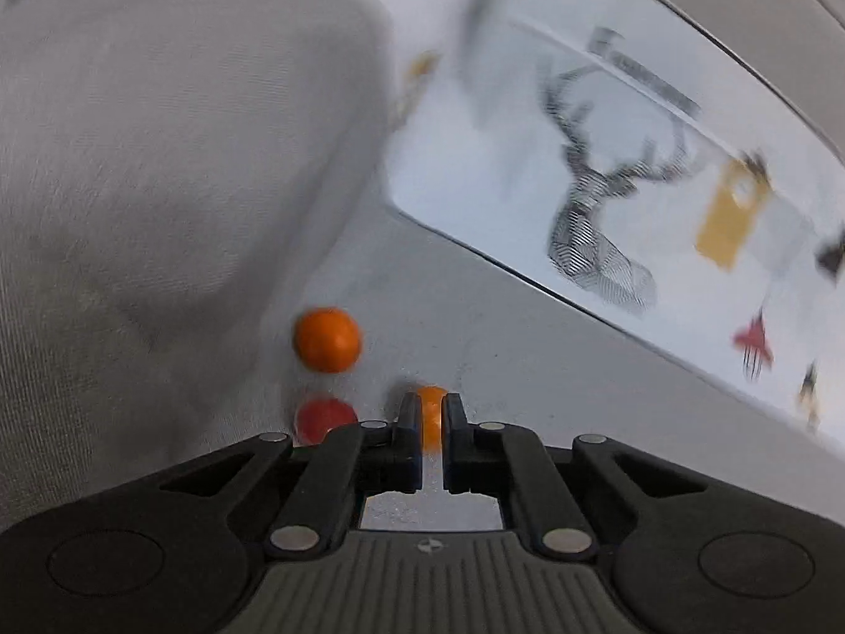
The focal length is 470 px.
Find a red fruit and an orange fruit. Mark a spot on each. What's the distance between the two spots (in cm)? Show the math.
Red fruit: at (317, 416), depth ≈ 22.9 cm
Orange fruit: at (328, 335), depth ≈ 25.2 cm
Offset in the image plane ≈ 4.0 cm
Depth offset = 25.2 − 22.9 = 2.3 cm
Straight-line distance = √(offset in the image plane² + depth offset²) = √(4.0² + 2.3²) = 4.6 cm
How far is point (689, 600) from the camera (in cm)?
4.3
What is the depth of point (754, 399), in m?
0.41
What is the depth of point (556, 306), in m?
0.37
